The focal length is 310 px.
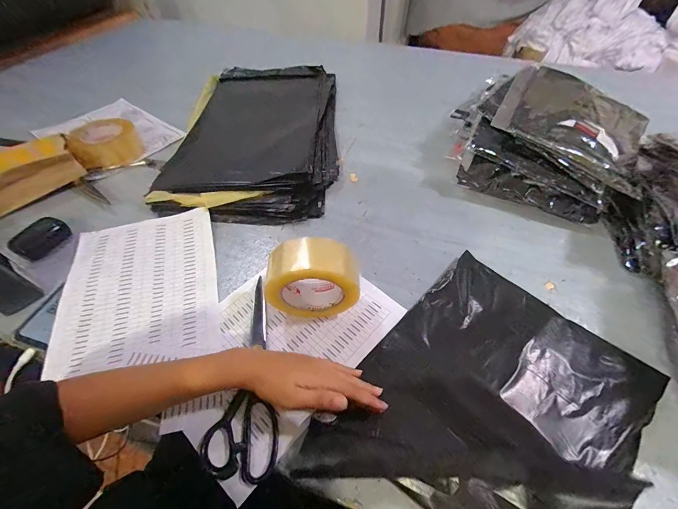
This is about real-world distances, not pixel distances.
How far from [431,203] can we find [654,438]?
0.42 meters

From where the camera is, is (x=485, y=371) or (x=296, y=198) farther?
(x=296, y=198)

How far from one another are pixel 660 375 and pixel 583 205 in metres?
0.27

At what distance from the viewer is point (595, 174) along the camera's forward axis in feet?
1.59

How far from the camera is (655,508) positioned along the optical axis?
30.0 cm

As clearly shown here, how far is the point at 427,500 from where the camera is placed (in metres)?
0.29

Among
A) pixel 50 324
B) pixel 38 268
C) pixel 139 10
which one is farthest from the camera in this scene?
pixel 139 10

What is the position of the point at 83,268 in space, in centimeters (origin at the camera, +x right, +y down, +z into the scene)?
(-38.9, 2.2, 46.6)

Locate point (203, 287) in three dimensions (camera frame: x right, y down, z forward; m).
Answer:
(-0.206, 0.050, 0.464)

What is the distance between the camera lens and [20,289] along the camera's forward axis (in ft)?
1.48

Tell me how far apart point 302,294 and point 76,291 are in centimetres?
33.4

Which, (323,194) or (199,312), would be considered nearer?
(199,312)

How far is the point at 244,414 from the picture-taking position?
353mm

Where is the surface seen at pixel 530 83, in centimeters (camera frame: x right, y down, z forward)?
(34.9, -31.1, 55.8)

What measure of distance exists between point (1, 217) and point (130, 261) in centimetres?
35.5

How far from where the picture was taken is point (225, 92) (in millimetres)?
803

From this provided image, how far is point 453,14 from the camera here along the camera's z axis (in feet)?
5.79

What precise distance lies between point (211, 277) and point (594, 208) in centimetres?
62.8

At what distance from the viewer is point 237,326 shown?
1.407 ft

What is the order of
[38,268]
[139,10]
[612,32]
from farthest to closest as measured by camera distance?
1. [612,32]
2. [139,10]
3. [38,268]

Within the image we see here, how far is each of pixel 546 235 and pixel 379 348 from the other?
0.35m

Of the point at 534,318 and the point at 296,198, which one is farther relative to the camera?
the point at 296,198

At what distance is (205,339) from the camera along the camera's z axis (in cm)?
42.3
